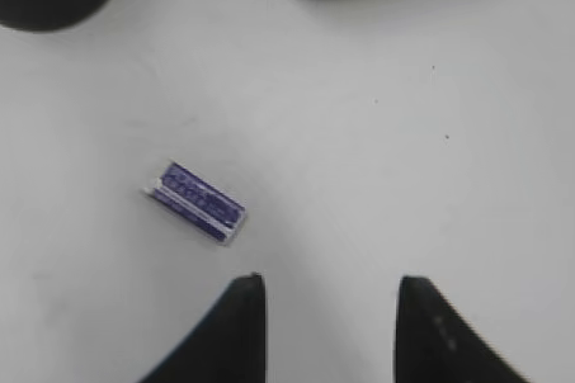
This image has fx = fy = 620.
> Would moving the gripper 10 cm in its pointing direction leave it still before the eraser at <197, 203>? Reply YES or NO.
YES.
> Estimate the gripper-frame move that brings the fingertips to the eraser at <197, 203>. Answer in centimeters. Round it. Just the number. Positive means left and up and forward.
(6, -5, 17)
